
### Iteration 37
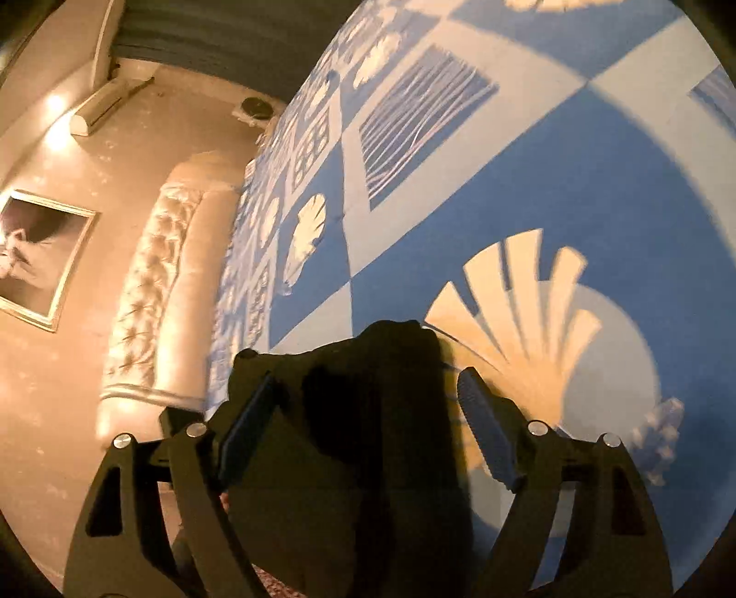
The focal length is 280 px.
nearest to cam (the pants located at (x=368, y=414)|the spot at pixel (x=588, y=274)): spot at pixel (x=588, y=274)
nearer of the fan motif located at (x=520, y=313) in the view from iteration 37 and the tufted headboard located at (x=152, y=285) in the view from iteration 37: fan motif

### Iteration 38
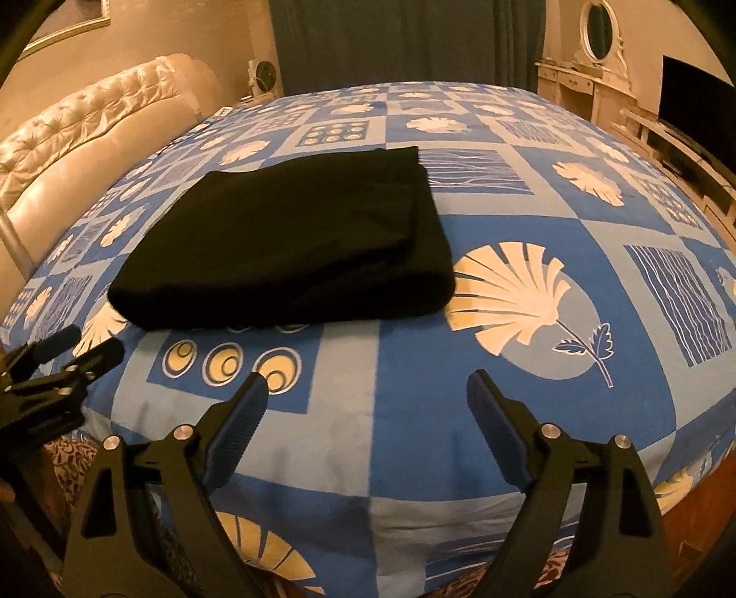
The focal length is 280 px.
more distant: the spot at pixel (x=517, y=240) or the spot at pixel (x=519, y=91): spot at pixel (x=519, y=91)
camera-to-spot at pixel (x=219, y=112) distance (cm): 125
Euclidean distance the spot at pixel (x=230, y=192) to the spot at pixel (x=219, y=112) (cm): 160
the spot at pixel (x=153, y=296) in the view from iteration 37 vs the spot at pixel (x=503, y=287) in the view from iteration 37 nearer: spot at pixel (x=503, y=287) in the view from iteration 37
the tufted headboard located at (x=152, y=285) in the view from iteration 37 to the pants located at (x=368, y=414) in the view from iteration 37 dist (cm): 151
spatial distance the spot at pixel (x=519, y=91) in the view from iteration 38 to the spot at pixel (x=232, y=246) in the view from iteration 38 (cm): 163
